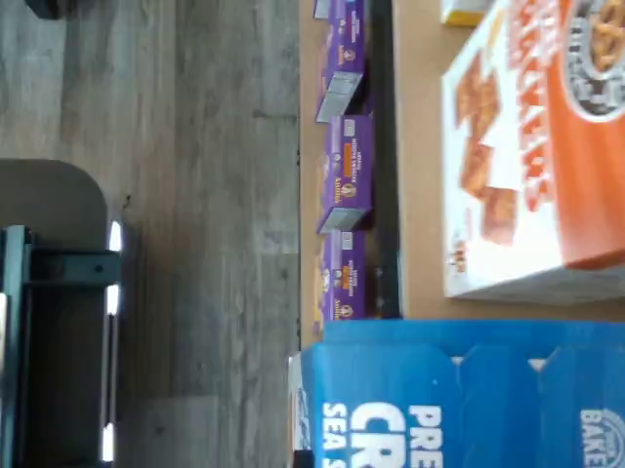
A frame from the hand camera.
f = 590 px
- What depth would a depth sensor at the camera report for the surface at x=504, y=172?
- 266 mm
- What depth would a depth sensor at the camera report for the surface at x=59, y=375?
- 673 mm
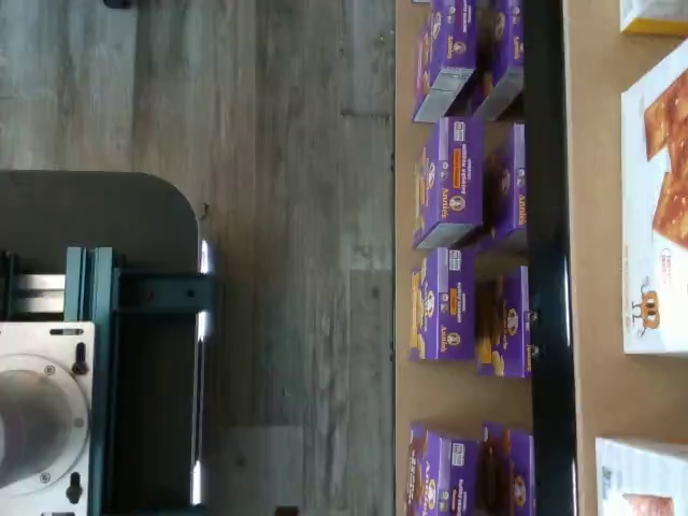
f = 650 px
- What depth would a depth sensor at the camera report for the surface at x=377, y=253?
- 1065 mm
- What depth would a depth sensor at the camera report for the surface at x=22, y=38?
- 1073 mm
